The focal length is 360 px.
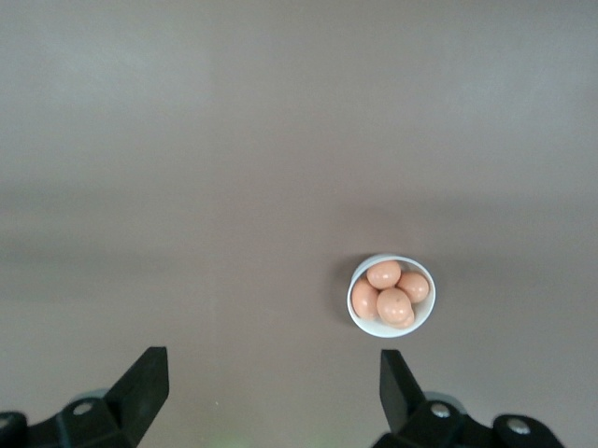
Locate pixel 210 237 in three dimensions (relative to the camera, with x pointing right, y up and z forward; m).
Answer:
(-0.126, -0.017, 0.503)

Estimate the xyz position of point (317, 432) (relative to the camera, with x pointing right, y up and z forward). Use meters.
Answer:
(0.026, -0.344, 0.595)

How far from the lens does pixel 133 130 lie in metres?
0.462

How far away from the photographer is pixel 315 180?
1.584 feet

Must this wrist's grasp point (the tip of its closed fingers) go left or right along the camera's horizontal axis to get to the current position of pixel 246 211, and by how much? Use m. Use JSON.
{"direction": "left", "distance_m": 0.064}

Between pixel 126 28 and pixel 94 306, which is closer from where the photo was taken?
pixel 126 28

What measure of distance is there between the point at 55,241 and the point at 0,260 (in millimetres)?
88

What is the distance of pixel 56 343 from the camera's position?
0.544m

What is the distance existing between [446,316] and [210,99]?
452 mm

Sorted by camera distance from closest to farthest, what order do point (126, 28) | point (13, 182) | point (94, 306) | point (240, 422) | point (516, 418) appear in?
point (516, 418), point (126, 28), point (13, 182), point (94, 306), point (240, 422)

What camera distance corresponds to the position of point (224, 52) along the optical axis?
439 mm

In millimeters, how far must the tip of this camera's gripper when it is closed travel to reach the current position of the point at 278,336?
397

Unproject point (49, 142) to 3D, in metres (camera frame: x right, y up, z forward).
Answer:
(-0.326, 0.108, 0.464)

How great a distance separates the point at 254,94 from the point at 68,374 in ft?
1.681

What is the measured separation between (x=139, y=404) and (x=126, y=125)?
422mm

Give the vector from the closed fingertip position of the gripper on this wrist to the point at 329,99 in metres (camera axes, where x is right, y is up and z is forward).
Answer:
(0.046, 0.219, 0.292)

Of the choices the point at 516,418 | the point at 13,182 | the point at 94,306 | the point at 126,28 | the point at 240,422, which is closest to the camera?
the point at 516,418

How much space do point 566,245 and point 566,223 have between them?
0.032m

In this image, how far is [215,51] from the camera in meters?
0.438

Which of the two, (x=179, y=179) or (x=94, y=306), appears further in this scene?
(x=94, y=306)

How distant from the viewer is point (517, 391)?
57.4cm

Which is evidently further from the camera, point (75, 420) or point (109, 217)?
point (109, 217)

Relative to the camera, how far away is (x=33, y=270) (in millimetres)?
512

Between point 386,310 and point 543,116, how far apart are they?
1.062 ft

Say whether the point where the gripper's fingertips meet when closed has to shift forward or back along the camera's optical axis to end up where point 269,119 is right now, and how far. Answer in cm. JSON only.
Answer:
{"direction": "forward", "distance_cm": 29.7}

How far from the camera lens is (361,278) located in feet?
1.666

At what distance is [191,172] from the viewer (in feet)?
1.566
